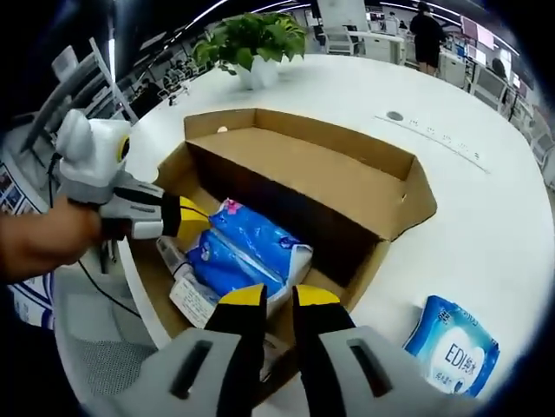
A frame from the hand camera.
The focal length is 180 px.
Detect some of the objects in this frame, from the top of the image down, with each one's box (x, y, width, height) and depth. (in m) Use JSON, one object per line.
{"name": "cardboard box", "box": [130, 109, 307, 291], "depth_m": 0.142}
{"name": "blue wet wipes pack", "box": [211, 199, 101, 81], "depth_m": 0.165}
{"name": "blue wet wipes pack", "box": [187, 229, 97, 68], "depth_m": 0.173}

